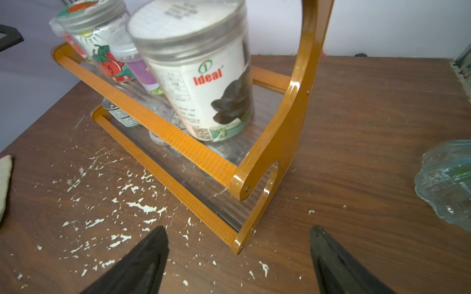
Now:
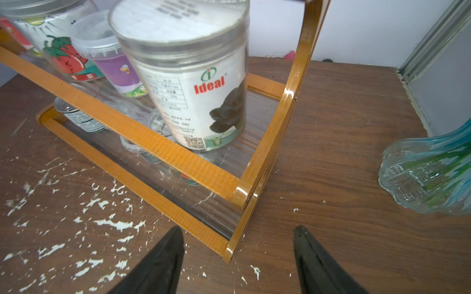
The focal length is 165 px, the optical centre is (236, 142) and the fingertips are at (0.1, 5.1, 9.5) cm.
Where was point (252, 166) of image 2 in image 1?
[250, 155]
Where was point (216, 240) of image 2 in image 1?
[226, 231]
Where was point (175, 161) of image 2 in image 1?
[185, 149]
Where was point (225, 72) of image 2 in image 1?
[222, 64]
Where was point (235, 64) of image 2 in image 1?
[231, 57]
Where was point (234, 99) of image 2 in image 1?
[235, 91]
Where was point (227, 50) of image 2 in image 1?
[221, 44]
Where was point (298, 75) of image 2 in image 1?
[302, 66]
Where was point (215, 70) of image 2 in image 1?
[211, 63]
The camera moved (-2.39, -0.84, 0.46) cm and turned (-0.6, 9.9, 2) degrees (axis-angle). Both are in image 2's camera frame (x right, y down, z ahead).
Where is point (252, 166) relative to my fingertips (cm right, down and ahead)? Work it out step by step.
Match in image 1: (250, 155)
Lens distortion: small
Corrected for the turn = (250, 155) rotated by (0.6, -9.9, -2) degrees = (222, 153)
Shift in x = 222 - 252 = -30 px
Pixels from centre = 222 - 236 = -14 px
Depth = (focal length * move right - pixels from centre * move ahead) / shift = (165 * (-2.39) - (-14) * 0.46) / (-30) = (-394.35 - (-6.44)) / (-30) = -387.91 / (-30) = 12.9 cm
Right of the camera ~ 1.2 cm
Down from the camera ~ 1.7 cm
Offset = (right, down, depth) - fingertips = (1.2, 1.7, 12.9) - (0.1, 5.1, 9.5) = (1.1, -3.4, 3.4) cm
Would the fingertips close on that exact spot? no
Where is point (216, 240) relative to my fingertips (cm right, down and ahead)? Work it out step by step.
Match in image 1: (226, 231)
Lens distortion: small
Corrected for the turn = (226, 231) rotated by (0.6, -9.9, -2) degrees = (200, 232)
Shift in x = 200 - 216 = -16 px
Pixels from centre = 200 - 236 = -36 px
Depth = (focal length * move right - pixels from centre * move ahead) / shift = (165 * (-2.39) - (-36) * 0.46) / (-16) = (-394.35 - (-16.56)) / (-16) = -377.79 / (-16) = 23.6 cm
Right of the camera ~ -2.9 cm
Down from the camera ~ 13.0 cm
Offset = (right, down, depth) - fingertips = (-2.9, 13.0, 23.6) - (0.1, 5.1, 9.5) = (-3.0, 7.9, 14.1) cm
Would the fingertips close on that exact spot? no
